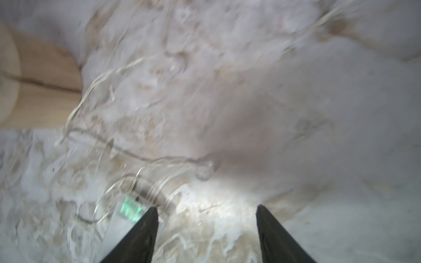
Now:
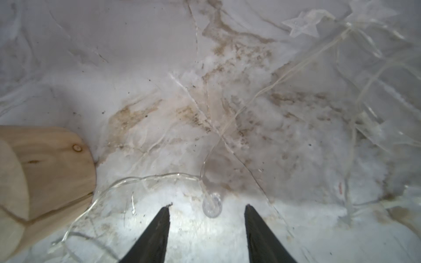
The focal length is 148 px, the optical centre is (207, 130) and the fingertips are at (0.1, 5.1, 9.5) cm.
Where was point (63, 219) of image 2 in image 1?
[56, 105]
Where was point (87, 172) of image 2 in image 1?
[71, 70]
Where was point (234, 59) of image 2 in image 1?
out of view
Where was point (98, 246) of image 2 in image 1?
[91, 136]
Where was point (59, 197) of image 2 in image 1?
[48, 75]
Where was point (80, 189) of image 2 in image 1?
[67, 80]
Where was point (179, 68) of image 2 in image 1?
out of view
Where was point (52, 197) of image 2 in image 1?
[41, 70]
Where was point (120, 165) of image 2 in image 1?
[98, 63]
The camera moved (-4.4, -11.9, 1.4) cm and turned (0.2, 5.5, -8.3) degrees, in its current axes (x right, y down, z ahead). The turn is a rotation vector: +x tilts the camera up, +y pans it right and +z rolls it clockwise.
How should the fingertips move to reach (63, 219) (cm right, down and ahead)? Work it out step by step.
Match in image 1: (56, 105)
Lens distortion: small
With the camera's turn undone = (56, 105) rotated by (-0.2, -5.5, 8.3) degrees = (30, 78)
Disparity in y = 78 - 219 = -141 px
Pixels from centre = 78 - 130 = -52 px
Depth = (focal length × move down - pixels from centre × move ahead) / disparity = (148 × (-11.9) - (-52) × 1.4) / (-141) = (-1761.2 - (-72.8)) / (-141) = -1688.4 / (-141) = 12.0 cm
Right of the camera ≈ -11.7 cm
Down from the camera ≈ 6.8 cm
Offset = (right, down, depth) - fingertips = (-11.7, 6.8, 12.0) - (0.1, 5.1, 9.5) = (-11.8, 1.7, 2.5) cm
Between the fingers? no
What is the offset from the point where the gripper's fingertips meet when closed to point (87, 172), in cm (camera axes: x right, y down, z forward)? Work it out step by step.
Match in image 1: (71, 70)
Lens distortion: small
With the camera's turn undone = (71, 70) rotated by (-0.2, -5.5, 8.3) degrees = (54, 43)
Disparity in y = 43 - 172 = -129 px
Pixels from centre = 43 - 130 = -87 px
Depth = (focal length × move down - pixels from centre × move ahead) / disparity = (148 × (-11.9) - (-87) × 1.4) / (-129) = (-1761.2 - (-121.8)) / (-129) = -1639.4 / (-129) = 12.7 cm
Right of the camera ≈ -10.4 cm
Down from the camera ≈ 3.4 cm
Offset = (right, down, depth) - fingertips = (-10.4, 3.4, 12.7) - (0.1, 5.1, 9.5) = (-10.5, -1.7, 3.2) cm
Between the fingers? no
